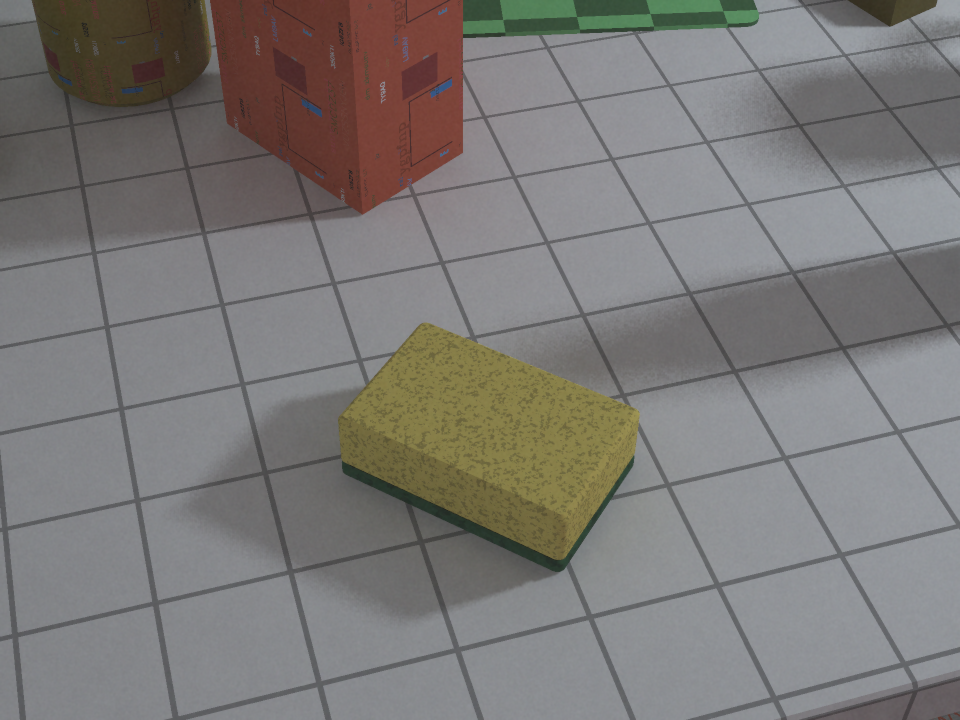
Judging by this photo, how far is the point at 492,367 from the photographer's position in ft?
1.815

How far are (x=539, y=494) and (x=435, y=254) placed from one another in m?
0.166

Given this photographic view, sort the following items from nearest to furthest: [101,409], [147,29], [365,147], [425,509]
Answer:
1. [425,509]
2. [101,409]
3. [365,147]
4. [147,29]

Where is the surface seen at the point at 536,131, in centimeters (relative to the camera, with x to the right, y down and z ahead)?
(2.7, -10.8, 70.6)

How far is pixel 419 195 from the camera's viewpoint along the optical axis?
0.672m

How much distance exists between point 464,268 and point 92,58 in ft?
0.678

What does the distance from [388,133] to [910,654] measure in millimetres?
305

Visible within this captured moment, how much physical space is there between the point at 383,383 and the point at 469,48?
267 mm

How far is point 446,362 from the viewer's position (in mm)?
555

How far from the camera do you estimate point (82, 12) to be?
67.3cm

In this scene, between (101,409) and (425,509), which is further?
(101,409)

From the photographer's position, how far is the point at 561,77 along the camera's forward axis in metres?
0.737

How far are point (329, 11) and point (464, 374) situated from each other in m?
0.161

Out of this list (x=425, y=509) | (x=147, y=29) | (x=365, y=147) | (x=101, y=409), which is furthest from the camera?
(x=147, y=29)

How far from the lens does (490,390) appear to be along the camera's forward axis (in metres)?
0.545

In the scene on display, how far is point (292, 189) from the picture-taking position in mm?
674

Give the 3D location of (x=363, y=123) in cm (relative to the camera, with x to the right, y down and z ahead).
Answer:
(-4.9, -10.0, 62.8)

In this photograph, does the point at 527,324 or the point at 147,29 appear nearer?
the point at 527,324

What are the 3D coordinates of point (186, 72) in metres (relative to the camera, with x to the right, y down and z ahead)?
(-0.141, -0.138, 0.715)

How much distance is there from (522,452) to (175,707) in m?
0.145

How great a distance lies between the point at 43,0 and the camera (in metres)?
0.680

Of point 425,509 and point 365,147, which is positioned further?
point 365,147

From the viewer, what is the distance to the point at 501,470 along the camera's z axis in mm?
518
